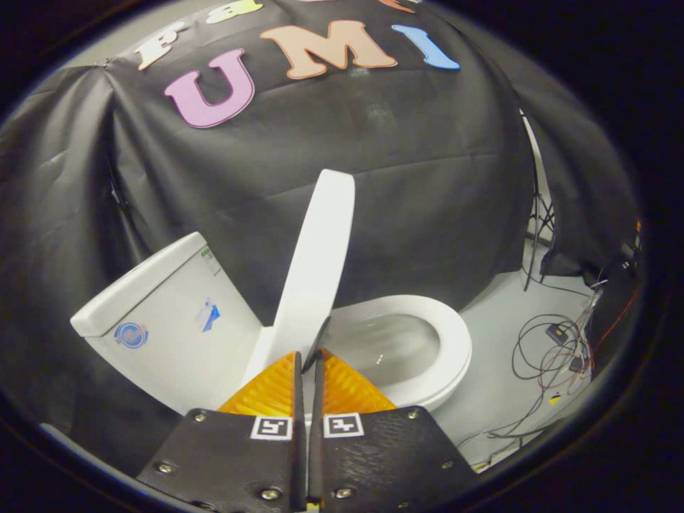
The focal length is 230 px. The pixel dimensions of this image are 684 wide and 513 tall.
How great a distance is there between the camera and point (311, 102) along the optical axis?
57.4 centimetres

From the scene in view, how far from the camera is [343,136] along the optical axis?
0.63 metres

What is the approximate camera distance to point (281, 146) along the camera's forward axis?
2.071ft

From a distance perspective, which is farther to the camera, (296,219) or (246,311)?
(296,219)

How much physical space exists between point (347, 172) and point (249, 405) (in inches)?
28.17

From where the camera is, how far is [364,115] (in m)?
0.60

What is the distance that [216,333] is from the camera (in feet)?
1.28

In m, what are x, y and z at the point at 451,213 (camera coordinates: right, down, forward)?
(0.380, -0.170, 0.732)

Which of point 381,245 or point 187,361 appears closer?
point 187,361

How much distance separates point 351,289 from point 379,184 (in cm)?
42.9

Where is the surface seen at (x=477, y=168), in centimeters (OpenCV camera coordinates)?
(47.7, -34.6, 65.5)

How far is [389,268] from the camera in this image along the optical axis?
81.1 centimetres

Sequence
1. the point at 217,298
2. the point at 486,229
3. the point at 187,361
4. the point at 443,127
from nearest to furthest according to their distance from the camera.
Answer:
the point at 187,361, the point at 217,298, the point at 443,127, the point at 486,229

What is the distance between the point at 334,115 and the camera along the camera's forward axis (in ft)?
1.97

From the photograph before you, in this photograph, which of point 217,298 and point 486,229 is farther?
point 486,229

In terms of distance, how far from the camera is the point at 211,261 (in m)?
0.47

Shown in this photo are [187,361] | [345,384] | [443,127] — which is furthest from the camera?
[443,127]

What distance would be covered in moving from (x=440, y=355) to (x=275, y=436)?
391mm

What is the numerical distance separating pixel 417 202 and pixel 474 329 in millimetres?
650

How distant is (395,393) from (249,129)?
86.3cm

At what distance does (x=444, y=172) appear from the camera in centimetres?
67.3

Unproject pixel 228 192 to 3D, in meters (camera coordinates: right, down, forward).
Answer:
(-0.362, -0.248, 0.672)

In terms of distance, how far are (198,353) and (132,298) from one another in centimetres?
16.8
